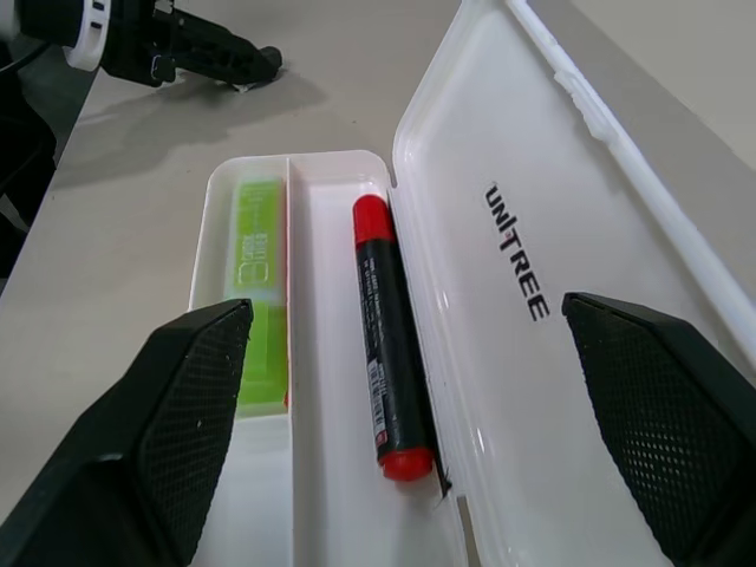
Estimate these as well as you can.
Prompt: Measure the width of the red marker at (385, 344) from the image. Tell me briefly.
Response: The physical width of the red marker at (385, 344) comes out to 1.8 cm.

